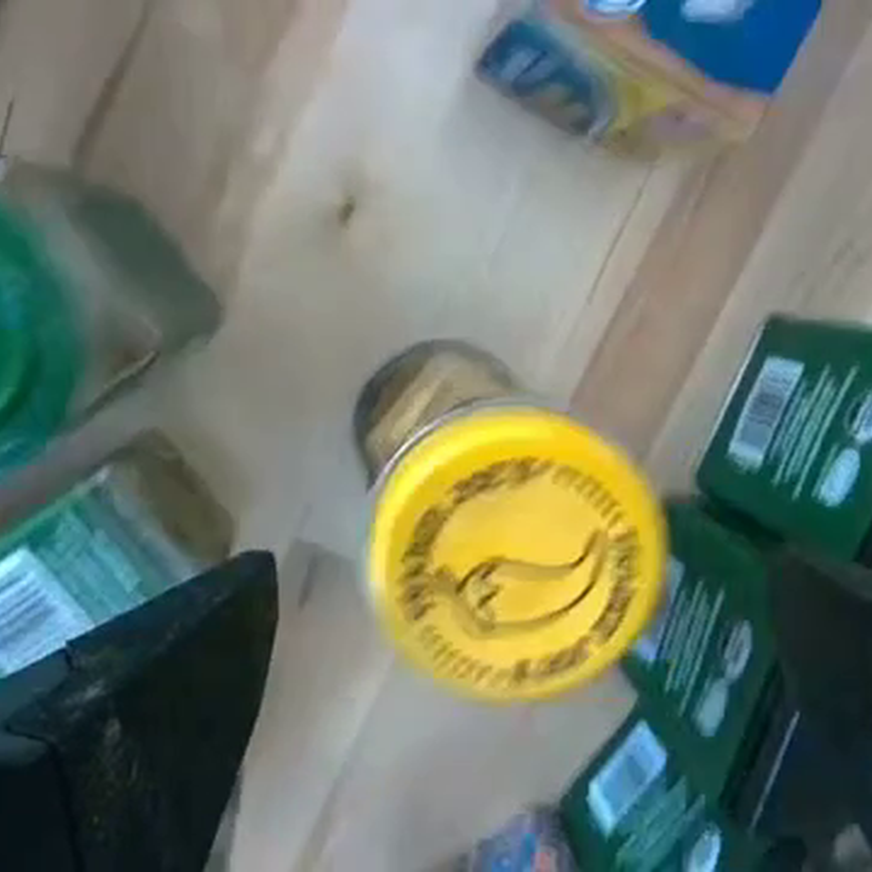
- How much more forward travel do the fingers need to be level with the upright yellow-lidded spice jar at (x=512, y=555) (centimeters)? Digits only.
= 2.2
